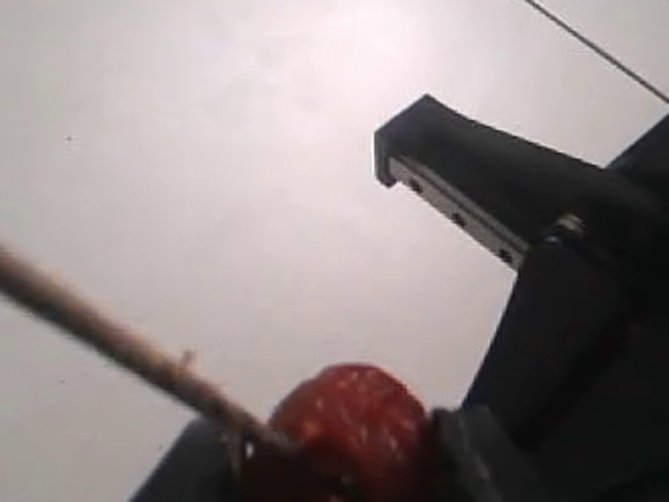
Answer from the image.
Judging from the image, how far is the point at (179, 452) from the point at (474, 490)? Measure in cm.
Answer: The distance is about 3.1 cm.
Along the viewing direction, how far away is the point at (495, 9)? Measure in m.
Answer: Close to 0.575 m.
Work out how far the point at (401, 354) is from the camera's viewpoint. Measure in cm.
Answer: Roughly 42.3 cm.
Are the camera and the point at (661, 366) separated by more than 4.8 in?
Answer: yes
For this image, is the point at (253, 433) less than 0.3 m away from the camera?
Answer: yes
